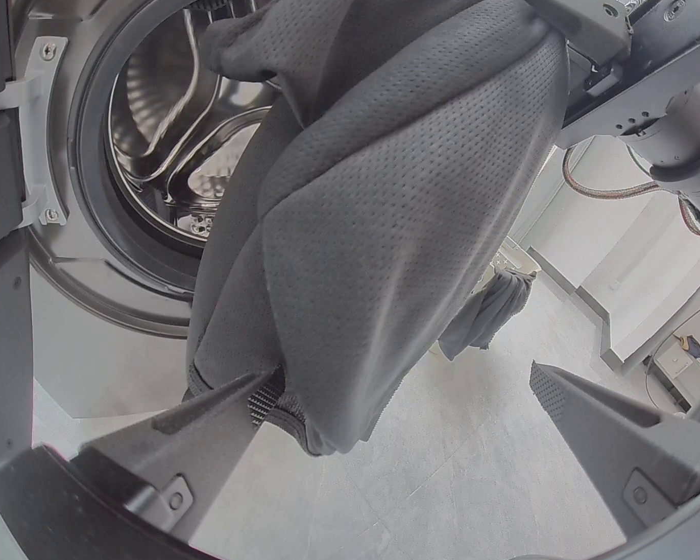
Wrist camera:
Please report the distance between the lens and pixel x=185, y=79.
304 millimetres

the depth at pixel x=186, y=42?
262 millimetres

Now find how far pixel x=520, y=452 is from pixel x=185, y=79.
1122 millimetres

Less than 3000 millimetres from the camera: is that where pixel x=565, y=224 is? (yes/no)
yes

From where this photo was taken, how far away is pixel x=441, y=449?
563 millimetres

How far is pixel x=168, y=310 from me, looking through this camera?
264 millimetres

